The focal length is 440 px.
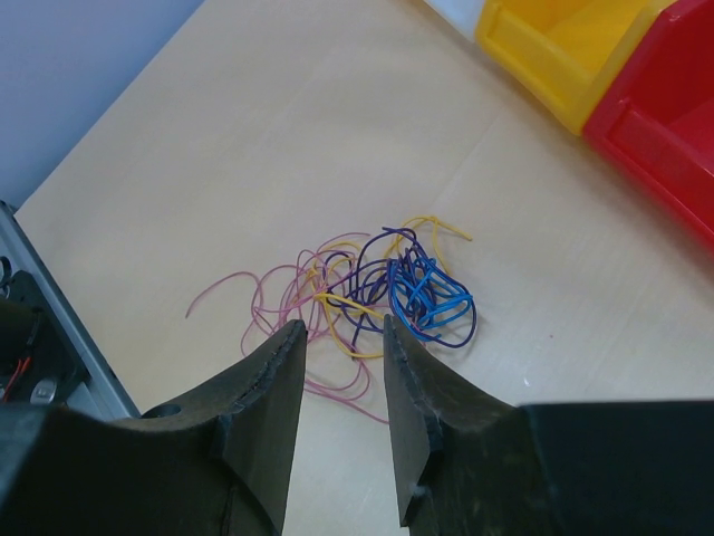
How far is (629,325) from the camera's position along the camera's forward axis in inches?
8.81

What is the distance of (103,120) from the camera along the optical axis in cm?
57.4

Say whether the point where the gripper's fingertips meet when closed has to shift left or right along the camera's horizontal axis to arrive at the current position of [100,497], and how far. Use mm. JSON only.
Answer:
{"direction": "left", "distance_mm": 17}

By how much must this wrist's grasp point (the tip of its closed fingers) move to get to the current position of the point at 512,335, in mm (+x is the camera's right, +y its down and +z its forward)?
(91, 17, 96)

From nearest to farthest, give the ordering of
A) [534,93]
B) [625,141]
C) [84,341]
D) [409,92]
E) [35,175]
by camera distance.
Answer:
[625,141], [534,93], [409,92], [84,341], [35,175]

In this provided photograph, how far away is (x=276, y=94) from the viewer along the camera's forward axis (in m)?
0.439

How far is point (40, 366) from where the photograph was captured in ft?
1.268

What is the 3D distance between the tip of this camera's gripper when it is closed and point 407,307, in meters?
0.115

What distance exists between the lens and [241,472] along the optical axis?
0.068m

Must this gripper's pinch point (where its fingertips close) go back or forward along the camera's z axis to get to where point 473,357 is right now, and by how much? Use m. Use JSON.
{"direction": "forward", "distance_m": 0.100}

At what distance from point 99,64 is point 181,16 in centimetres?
13.8

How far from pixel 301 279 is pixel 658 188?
223mm

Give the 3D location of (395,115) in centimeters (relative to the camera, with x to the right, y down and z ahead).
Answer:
(3.0, -12.7, 35.8)

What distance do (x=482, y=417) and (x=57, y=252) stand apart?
0.538m

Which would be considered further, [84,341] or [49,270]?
[49,270]

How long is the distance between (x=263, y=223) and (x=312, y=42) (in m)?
0.218

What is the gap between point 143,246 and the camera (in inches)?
16.49

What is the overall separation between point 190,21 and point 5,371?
1.603 feet

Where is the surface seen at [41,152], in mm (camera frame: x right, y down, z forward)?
(-442, -165, 607)

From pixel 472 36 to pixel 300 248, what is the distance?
20.2cm

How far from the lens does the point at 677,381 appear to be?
205 mm

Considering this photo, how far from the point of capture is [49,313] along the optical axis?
42.0 centimetres

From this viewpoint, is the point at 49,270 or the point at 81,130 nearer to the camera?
the point at 49,270

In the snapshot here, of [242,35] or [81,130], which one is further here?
[81,130]

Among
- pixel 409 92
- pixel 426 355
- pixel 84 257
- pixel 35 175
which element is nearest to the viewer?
pixel 426 355

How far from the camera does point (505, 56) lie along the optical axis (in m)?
0.289

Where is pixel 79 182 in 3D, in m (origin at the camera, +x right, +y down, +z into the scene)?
(-0.336, -0.107, 0.525)
